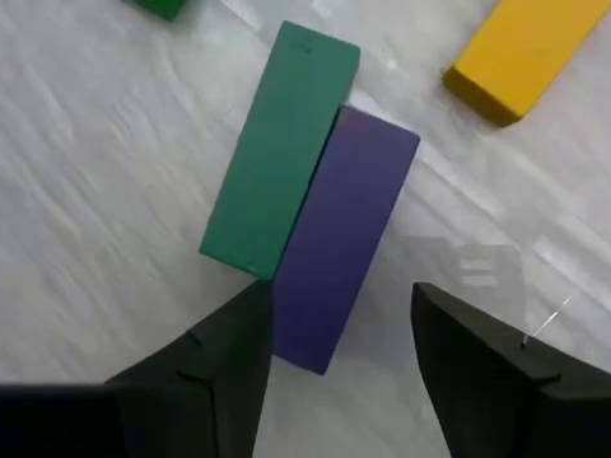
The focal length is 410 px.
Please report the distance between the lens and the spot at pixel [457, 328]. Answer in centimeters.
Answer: approximately 8.5 centimetres
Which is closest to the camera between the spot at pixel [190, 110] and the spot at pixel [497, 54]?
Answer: the spot at pixel [497, 54]
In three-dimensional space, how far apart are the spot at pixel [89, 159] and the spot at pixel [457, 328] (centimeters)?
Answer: approximately 12.9 centimetres
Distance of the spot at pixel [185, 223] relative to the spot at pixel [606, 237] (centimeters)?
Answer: approximately 13.4 centimetres
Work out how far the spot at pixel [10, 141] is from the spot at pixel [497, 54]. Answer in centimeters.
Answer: approximately 16.2 centimetres
